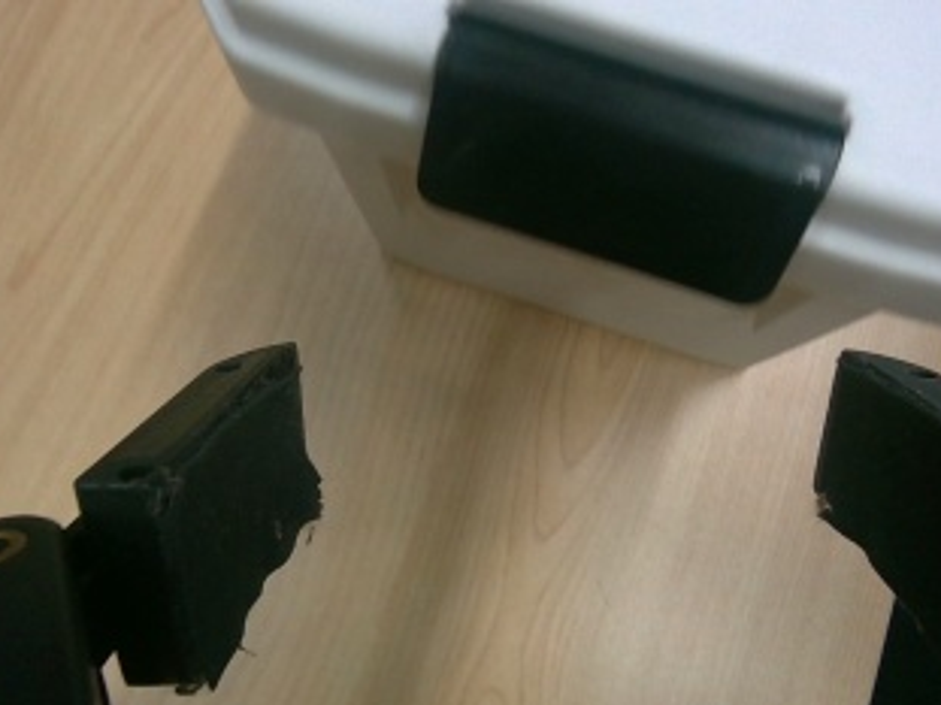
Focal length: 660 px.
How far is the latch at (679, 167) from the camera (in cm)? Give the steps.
Actual size ≈ 6.7 cm
Endpoints: (433, 89), (814, 210)
Size in the image = √((814 − 433)² + (210 − 89)²) = 400 px
Distance from the camera = focal length × actual size ÷ size in the image = 660 × 6.7 ÷ 400 = 11.1 cm
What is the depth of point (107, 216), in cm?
26.2
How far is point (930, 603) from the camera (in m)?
0.077
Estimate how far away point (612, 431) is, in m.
0.244
